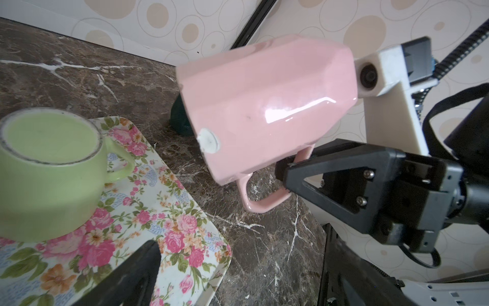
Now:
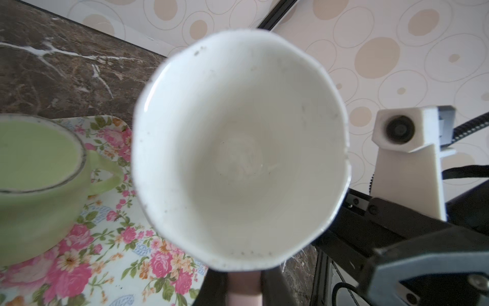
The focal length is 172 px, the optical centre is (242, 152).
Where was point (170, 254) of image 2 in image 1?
[181, 233]
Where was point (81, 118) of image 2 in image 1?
[93, 120]
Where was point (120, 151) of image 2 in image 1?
[129, 147]
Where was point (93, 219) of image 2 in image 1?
[112, 204]
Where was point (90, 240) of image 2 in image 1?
[110, 220]
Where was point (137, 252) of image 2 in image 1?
[152, 231]
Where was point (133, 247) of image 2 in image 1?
[148, 227]
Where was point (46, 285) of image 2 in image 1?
[79, 256]
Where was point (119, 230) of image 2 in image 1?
[135, 213]
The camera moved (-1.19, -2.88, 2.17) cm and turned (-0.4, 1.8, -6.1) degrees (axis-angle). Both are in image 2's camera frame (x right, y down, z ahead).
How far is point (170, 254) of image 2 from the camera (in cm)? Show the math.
Same point in image 1: (181, 233)
Lens distortion: small, but non-square pixels can throw off triangulation
Estimated depth ≈ 23.7 cm
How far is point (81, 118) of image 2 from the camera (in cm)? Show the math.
Same point in image 1: (93, 120)
Lens distortion: small
With the camera's turn undone = (93, 120) rotated by (0.4, -1.8, 6.1) degrees = (88, 101)
Shift in y = 101 − 118 = -17 px
Pixels from centre = 101 − 152 = -51 px
Depth = (focal length × move down − pixels from centre × move ahead) ÷ shift = (172 × (-2.88) − (-51) × 2.17) ÷ (-17) = (-495.36 − (-110.67)) ÷ (-17) = -384.69 ÷ (-17) = 22.6 cm
